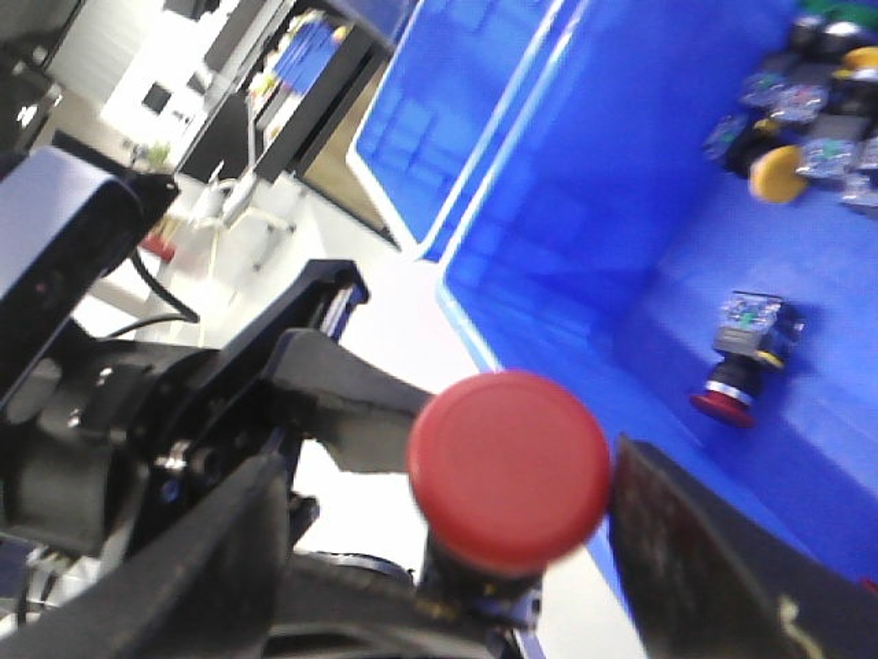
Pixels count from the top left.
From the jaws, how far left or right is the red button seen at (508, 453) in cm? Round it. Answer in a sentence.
The off-center distance of the red button seen at (508, 453) from the gripper centerline is 1cm to the right.
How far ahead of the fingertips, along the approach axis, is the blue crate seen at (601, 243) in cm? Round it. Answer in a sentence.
Counting only the direction the gripper points, the blue crate seen at (601, 243) is ahead of the jaw tips by 40cm.
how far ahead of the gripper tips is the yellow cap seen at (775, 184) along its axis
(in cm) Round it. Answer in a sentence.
Looking down the gripper's axis, the fingertips are behind the yellow cap seen at (775, 184) by 34cm.
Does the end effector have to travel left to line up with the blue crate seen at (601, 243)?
nope
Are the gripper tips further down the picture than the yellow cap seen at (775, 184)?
Yep.
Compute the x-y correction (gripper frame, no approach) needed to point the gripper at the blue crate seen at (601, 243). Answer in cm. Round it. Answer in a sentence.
The sideways and vertical offset from the gripper's axis to the blue crate seen at (601, 243) is 13cm to the right and 6cm down.
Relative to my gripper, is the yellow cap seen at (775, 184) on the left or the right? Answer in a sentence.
The lateral correction needed for the yellow cap seen at (775, 184) is to the right.
